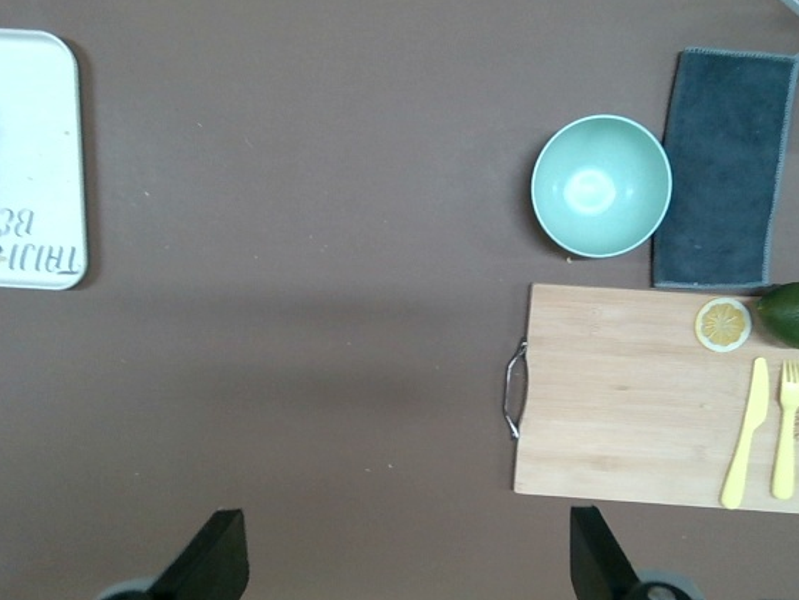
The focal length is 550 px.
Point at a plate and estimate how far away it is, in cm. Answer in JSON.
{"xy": [36, 191], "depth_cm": 59.2}
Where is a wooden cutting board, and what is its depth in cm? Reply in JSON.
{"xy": [634, 409], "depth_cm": 59.9}
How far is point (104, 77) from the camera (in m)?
0.574
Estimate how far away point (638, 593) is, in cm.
10.6
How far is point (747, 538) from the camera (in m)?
0.625
